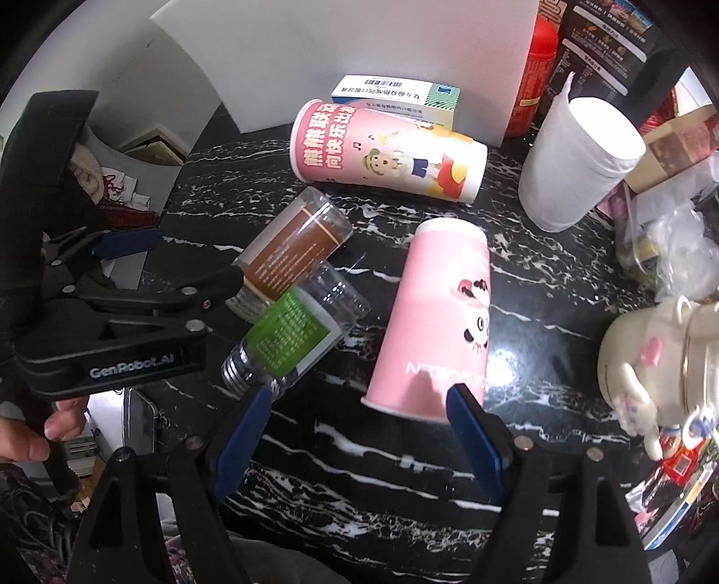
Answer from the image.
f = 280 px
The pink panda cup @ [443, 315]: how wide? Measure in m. Roughly 0.068 metres.
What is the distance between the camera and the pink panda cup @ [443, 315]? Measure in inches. Roughly 6.3 inches.
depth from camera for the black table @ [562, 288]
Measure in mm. Roughly 211 millimetres.
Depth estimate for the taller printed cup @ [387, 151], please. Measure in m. Roughly 0.195 metres.
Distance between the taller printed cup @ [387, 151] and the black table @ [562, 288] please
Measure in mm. Roughly 203 millimetres.
